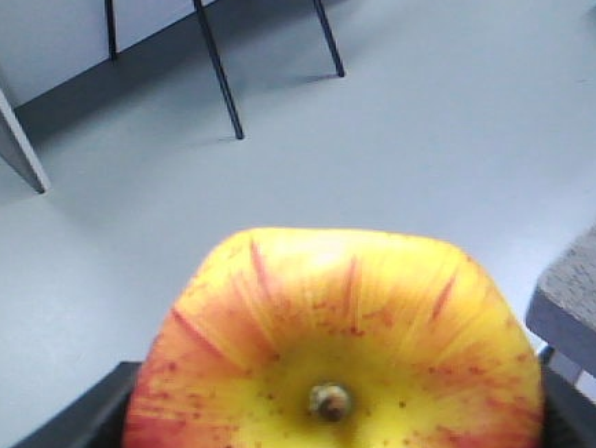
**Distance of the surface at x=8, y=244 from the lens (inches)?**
About 60.5 in

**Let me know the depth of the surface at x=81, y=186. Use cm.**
About 163.6 cm

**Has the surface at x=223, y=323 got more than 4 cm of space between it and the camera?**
Yes

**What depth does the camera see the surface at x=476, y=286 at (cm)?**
About 10.3 cm

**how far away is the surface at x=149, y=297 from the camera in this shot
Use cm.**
About 142.3 cm

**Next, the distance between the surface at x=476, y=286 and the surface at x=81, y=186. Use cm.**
About 162.6 cm

